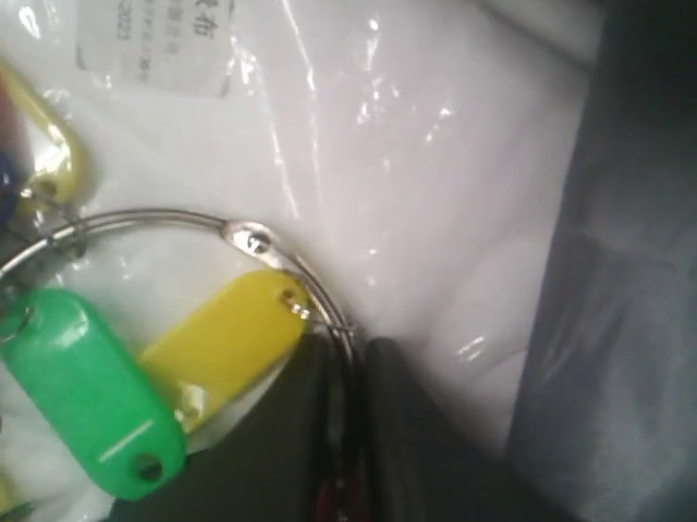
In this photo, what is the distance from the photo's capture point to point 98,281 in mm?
104

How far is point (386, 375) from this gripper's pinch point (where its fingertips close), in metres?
0.024

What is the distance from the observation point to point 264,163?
0.108 meters

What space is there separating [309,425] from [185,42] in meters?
0.076

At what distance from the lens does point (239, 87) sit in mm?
107

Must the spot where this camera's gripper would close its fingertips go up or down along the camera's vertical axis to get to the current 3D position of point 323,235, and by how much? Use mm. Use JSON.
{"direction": "up", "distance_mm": 32}

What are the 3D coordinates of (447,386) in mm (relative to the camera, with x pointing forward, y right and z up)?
(117, 22, -32)

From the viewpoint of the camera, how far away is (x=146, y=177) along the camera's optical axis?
10.8 centimetres

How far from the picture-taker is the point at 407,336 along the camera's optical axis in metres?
0.114

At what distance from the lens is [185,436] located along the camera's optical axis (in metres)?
0.101

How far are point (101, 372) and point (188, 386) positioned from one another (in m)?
0.015

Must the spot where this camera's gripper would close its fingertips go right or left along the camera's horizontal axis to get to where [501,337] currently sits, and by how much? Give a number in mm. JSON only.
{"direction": "right", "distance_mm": 34}

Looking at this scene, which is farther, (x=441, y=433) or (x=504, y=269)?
(x=504, y=269)

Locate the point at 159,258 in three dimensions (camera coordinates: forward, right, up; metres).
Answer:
(0.105, -0.037, -0.004)

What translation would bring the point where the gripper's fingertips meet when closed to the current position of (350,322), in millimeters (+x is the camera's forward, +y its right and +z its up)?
(-9, 1, 14)

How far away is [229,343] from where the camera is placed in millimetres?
102

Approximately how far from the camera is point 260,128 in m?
0.108

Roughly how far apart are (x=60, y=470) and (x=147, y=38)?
0.291ft

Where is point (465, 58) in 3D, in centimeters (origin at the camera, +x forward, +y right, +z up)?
(10.9, 2.4, 3.6)

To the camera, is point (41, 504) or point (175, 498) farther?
point (41, 504)

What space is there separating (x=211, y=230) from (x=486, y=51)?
0.066 metres

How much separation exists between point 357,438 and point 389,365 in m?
0.015

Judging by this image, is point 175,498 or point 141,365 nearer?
point 175,498

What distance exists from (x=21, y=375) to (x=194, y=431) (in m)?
0.032

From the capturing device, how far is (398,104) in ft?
0.355
